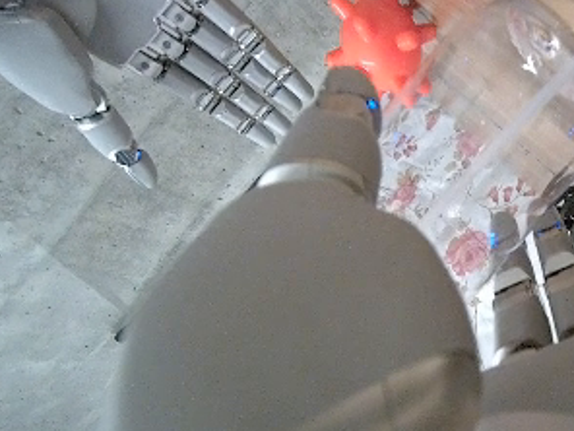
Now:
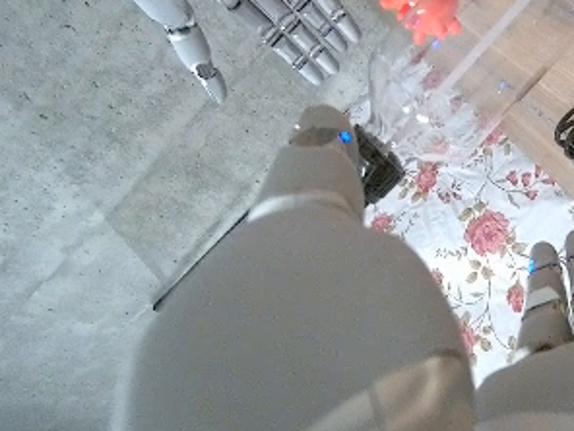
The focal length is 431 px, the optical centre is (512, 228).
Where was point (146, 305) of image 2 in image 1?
[107, 336]
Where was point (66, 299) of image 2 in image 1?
[15, 340]
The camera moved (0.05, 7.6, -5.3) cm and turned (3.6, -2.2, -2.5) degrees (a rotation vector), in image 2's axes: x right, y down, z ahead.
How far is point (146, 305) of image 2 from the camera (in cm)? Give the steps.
Match in image 1: (107, 336)
Lens distortion: small, but non-square pixels can throw off triangulation
Estimated depth ~ 106.2 cm
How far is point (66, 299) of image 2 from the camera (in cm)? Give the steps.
Match in image 1: (15, 340)
Lens distortion: small, but non-square pixels can throw off triangulation
Estimated depth ~ 94.2 cm
